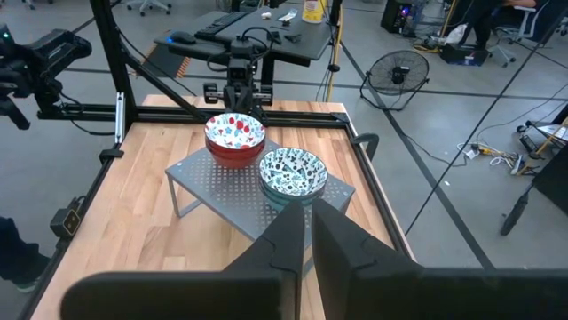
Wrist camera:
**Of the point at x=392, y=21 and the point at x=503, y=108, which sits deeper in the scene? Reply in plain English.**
The point at x=392, y=21 is the farther one.

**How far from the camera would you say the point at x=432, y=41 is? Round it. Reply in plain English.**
Depth: 14 ft.

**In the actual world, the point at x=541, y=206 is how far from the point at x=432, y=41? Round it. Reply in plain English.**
10 ft or so.

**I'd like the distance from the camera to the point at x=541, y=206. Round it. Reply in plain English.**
7 ft.

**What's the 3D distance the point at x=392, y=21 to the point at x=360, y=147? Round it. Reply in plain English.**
It comes to 15 ft.

